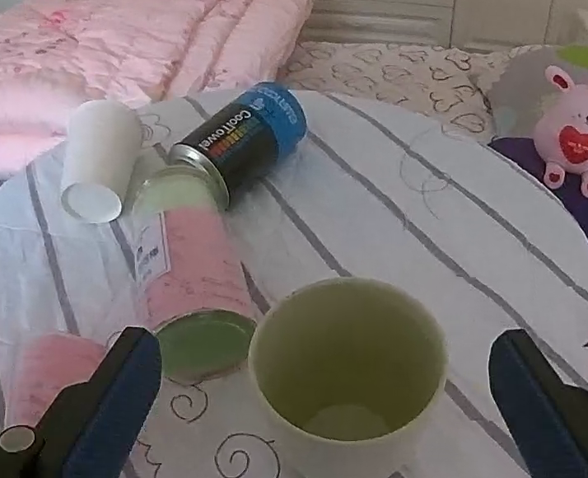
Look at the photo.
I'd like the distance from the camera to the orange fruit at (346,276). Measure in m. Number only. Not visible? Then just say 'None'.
None

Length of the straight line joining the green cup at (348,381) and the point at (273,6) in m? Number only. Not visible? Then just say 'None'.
1.268

